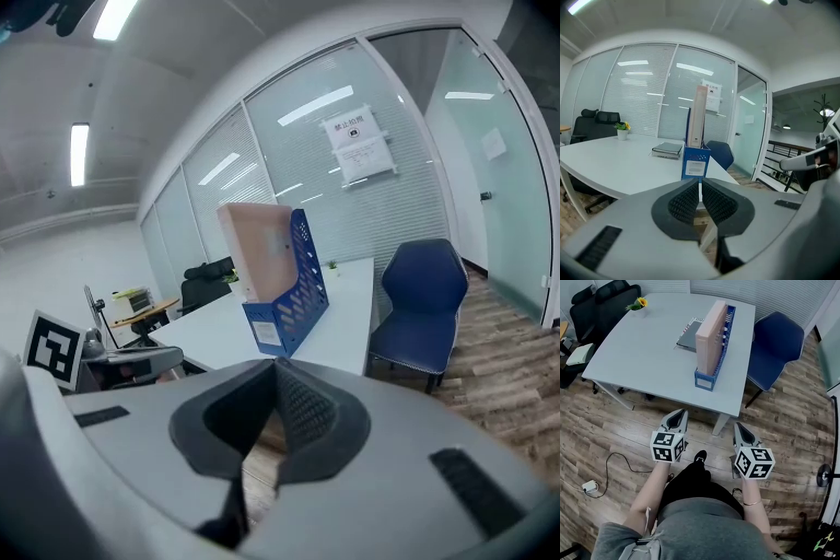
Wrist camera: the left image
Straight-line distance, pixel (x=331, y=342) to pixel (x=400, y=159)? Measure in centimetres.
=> 110.3 centimetres
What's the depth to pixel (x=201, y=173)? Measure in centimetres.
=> 150.4 centimetres
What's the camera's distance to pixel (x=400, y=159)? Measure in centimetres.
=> 71.5 centimetres
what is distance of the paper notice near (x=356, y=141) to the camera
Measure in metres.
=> 0.785 metres
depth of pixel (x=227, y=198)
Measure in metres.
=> 1.429 metres
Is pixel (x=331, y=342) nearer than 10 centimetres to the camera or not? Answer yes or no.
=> no
